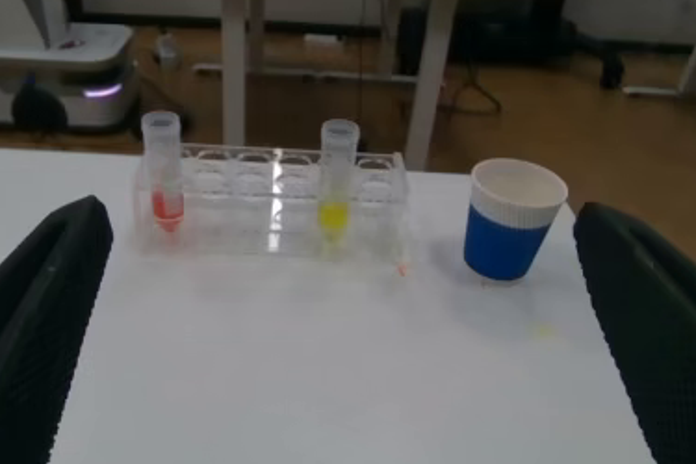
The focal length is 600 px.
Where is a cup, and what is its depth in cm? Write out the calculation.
Position in the image: (518, 192)
Edge pixels: (509, 279), (521, 162)
Size in pixels = √((521 − 509)² + (279 − 162)²) = 118 px
Actual size ≈ 10.3 cm
Distance from the camera = focal length × actual size / size in pixels = 600 × 10.3 / 118 = 52.4 cm
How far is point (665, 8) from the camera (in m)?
3.281
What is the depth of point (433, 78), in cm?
182.2
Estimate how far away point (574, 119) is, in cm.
259.6
